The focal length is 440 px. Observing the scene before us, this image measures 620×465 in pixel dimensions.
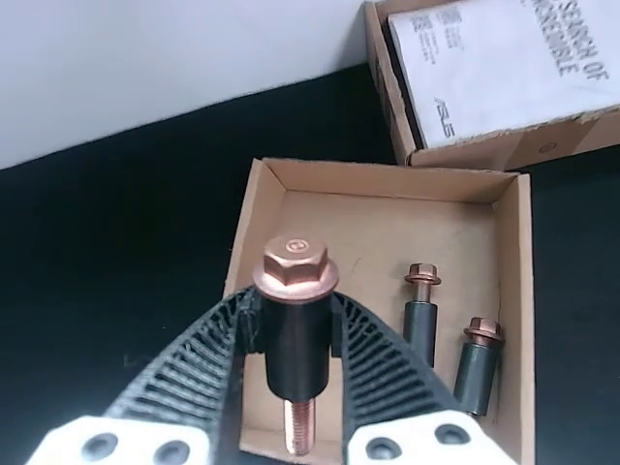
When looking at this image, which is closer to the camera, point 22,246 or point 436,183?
point 436,183

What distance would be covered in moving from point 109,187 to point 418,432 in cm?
31.1

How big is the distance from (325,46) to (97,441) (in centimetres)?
28.6

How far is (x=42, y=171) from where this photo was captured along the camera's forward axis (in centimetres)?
34.9

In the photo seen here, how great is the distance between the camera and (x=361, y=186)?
268 mm

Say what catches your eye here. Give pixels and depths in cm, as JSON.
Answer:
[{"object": "open cardboard box", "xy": [373, 207], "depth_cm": 27.5}]

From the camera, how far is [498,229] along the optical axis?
250 mm

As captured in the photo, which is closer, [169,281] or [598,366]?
[598,366]

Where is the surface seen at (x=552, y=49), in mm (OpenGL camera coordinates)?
(138, 98, -246)

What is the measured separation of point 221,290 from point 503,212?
175mm

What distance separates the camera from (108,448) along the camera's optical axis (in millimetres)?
74

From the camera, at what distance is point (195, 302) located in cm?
28.4

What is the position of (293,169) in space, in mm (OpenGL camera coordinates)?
(-8, 35, -266)

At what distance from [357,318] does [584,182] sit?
214 mm

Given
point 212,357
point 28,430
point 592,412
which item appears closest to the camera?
point 212,357

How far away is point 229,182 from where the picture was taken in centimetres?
31.2

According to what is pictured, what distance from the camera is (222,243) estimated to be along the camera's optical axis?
29.6cm

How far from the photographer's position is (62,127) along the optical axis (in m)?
0.33
